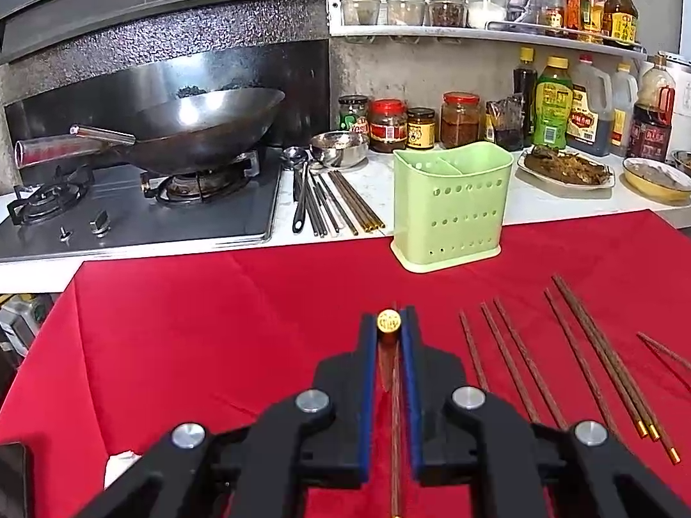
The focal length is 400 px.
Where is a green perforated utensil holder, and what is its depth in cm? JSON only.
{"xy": [450, 195], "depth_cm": 45.7}
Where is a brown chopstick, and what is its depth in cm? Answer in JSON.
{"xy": [528, 359], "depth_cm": 36.1}
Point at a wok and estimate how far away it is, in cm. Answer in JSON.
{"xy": [201, 132], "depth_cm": 53.5}
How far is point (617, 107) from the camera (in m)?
0.90
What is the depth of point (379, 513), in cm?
23.4
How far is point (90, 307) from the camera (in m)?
0.41
